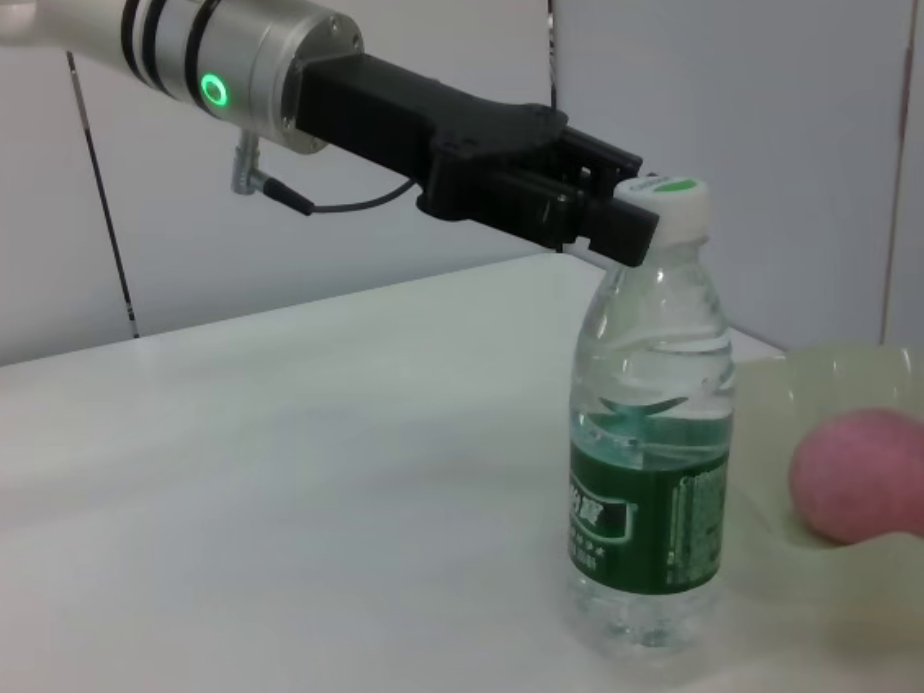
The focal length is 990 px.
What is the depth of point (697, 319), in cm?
35.1
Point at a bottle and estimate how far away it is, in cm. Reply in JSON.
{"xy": [653, 378], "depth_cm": 35.3}
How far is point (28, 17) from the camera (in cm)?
42.8
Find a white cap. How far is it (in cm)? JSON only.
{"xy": [679, 198], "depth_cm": 34.4}
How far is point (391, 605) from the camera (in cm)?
46.4
